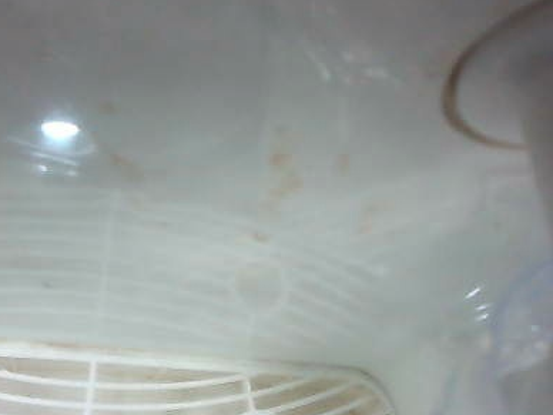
Q1. Please tell me the depth of pixel column 208, row 220 as seen from the camera.
A1. Roughly 0.128 meters.

Q2. Need depth of pixel column 29, row 190 from the camera.
A2. About 0.117 meters from the camera.

Q3. Could you estimate how far pixel column 143, row 323 is from the camera?
A3. The depth is 0.195 meters.

Q4. From the camera's point of view, which is nearer: pixel column 218, row 111 or pixel column 458, row 374?
A4. I'd say pixel column 218, row 111.

Q5. Find the distance between pixel column 465, row 82 and the camera.
A5. About 0.090 meters.

